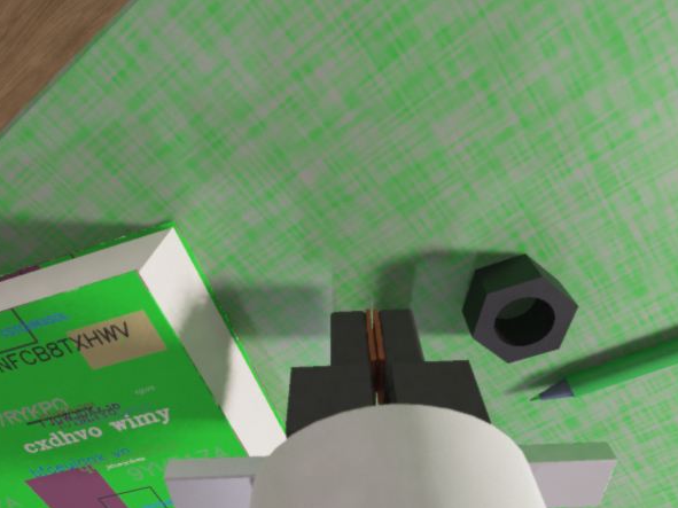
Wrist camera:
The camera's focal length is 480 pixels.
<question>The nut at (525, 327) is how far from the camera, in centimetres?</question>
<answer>approx. 17.8 centimeters</answer>
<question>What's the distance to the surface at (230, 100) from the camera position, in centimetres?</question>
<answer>approx. 14.9 centimeters</answer>
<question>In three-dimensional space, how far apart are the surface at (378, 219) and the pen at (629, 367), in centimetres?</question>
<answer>approx. 11.6 centimeters</answer>
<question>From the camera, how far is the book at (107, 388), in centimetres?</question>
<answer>approx. 15.6 centimeters</answer>
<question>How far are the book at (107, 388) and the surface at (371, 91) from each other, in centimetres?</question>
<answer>approx. 12.6 centimeters</answer>
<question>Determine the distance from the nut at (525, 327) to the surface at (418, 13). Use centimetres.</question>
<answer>approx. 11.4 centimeters</answer>
